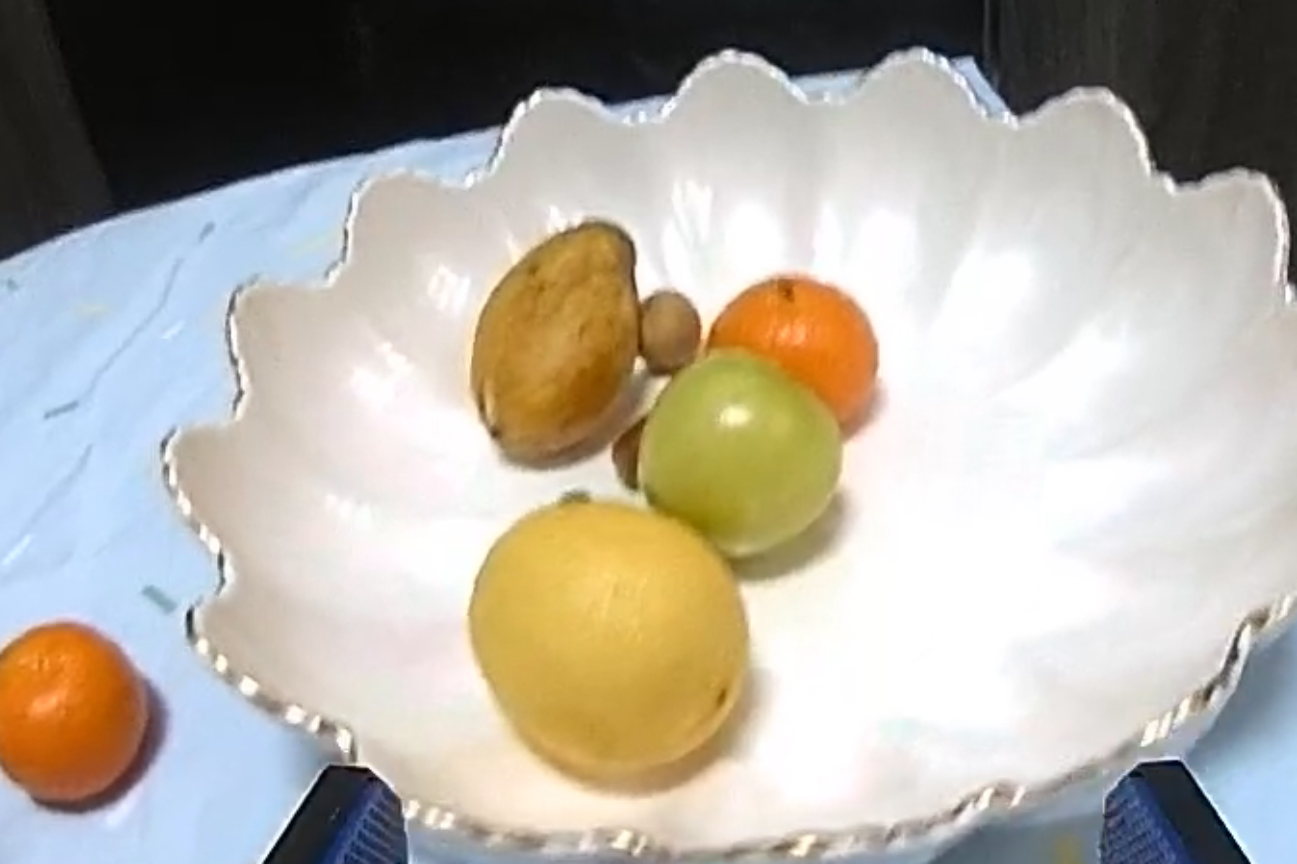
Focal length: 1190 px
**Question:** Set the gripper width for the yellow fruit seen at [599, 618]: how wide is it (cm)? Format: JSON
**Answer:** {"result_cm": 5.4}

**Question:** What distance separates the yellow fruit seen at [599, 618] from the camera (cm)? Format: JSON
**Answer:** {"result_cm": 22.5}

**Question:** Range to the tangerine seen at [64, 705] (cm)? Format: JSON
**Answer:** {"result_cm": 24.6}

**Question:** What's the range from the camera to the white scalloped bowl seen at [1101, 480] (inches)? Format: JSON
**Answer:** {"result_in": 11.9}

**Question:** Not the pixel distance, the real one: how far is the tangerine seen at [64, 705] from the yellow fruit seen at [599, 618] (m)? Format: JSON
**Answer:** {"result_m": 0.140}

